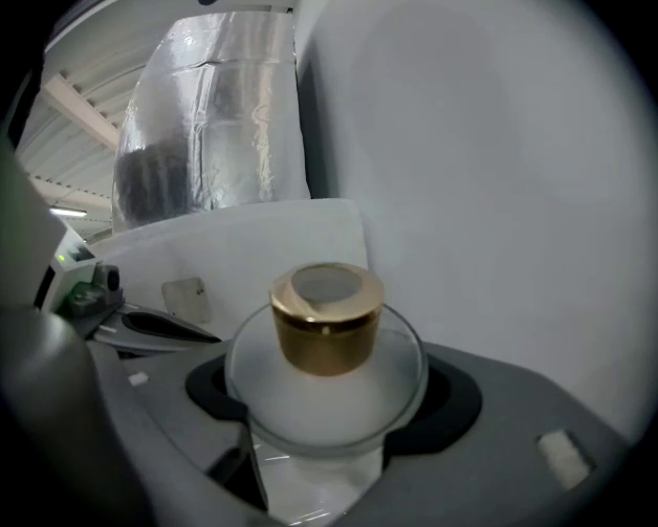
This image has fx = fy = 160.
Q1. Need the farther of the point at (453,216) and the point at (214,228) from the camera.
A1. the point at (214,228)

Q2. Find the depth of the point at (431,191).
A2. 13.1 cm

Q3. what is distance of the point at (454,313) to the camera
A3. 12.9 cm

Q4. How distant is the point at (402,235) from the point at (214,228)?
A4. 21.7 cm

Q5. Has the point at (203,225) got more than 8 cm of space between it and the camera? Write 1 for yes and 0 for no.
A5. 1

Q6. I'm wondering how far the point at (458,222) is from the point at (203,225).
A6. 25.8 cm

